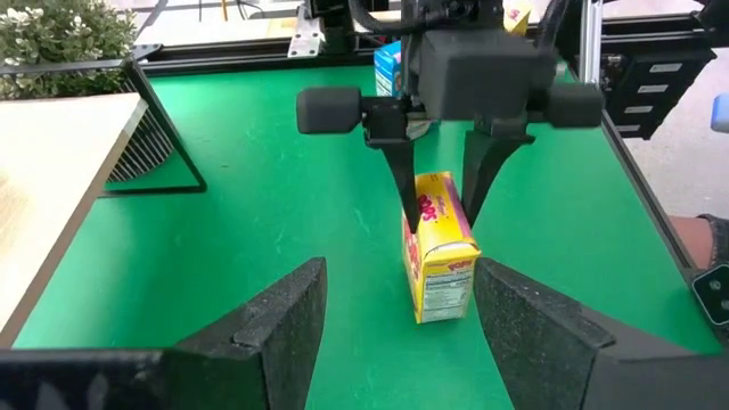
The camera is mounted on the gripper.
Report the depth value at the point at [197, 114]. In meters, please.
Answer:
0.557 m.
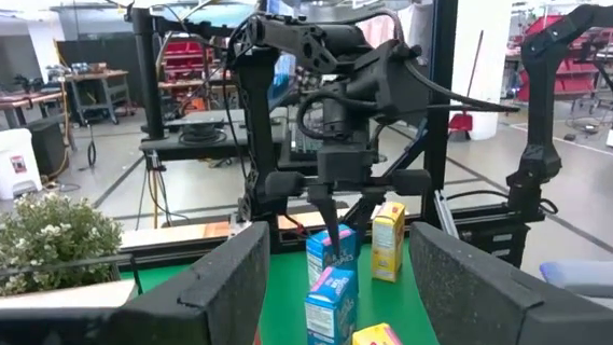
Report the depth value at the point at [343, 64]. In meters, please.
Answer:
0.396 m.
